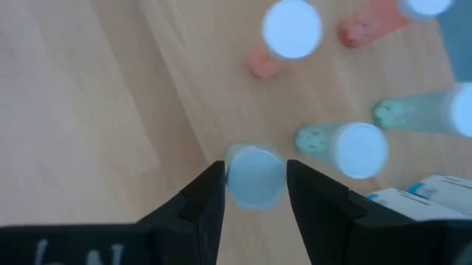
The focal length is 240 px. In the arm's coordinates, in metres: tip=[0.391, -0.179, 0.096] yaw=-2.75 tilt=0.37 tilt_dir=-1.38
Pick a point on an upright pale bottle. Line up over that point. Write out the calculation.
Upright pale bottle: pixel (254, 179)
Going straight down, the gripper lands at: (258, 173)
Offset right in the picture ≈ -0.002 m
Offset up in the picture ≈ -0.001 m
Picture right, in the arm's axes = (cos(yaw), sin(yaw)) = (cos(-2.75), sin(-2.75)) = (-0.924, -0.382)
Picture up, in the arm's axes = (-sin(yaw), cos(yaw)) = (0.382, -0.924)
Move = offset right × picture right + offset up × picture up = -0.002 × (-0.924, -0.382) + (-0.001) × (0.382, -0.924) = (0.001, 0.002) m
New position = tip + move = (0.391, -0.179) + (0.001, 0.002) = (0.392, -0.177) m
Distance to move = √(0.001² + 0.002²) = 0.002 m
Lined up already (within 0.02 m)? 0.002 < 0.02, so yes
